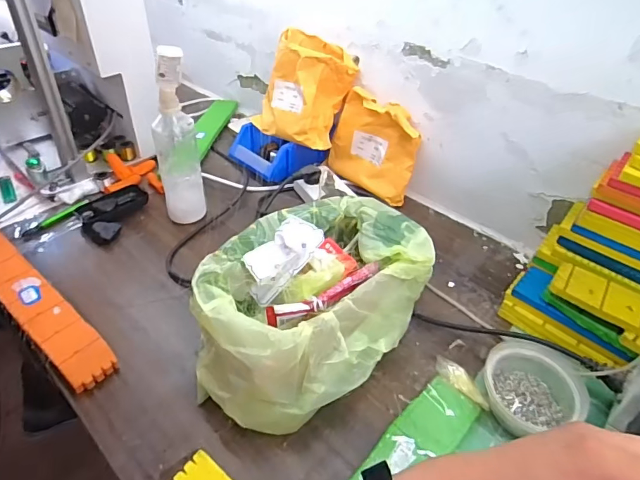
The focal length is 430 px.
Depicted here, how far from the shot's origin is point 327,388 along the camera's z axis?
45.5cm

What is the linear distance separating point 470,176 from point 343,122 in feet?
0.796

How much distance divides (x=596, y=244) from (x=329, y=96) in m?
0.473

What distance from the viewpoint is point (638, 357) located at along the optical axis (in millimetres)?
469

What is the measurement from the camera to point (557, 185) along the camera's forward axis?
607 mm

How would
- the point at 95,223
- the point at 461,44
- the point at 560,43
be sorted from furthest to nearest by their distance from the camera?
the point at 95,223
the point at 461,44
the point at 560,43

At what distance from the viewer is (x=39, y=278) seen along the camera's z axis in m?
0.591

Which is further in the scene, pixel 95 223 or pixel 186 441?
pixel 95 223

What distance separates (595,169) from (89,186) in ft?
2.580

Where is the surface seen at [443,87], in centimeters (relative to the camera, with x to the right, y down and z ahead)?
(19.2, -23.8, 64.7)

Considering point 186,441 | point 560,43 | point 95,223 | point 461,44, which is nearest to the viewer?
point 186,441

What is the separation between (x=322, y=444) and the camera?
1.544 ft

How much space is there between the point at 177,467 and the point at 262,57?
747mm

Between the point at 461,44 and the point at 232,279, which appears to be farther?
the point at 461,44

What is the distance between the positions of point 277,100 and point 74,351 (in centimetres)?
50.3

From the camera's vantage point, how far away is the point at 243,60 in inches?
36.36

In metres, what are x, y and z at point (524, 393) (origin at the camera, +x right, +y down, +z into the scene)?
(0.219, 0.161, 0.485)

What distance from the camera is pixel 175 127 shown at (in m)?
0.611

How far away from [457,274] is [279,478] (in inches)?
14.30

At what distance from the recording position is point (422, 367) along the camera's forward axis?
531 millimetres

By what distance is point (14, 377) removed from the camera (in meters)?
1.037

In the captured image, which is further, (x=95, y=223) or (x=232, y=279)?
(x=95, y=223)

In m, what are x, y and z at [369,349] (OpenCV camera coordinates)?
(0.055, 0.117, 0.493)
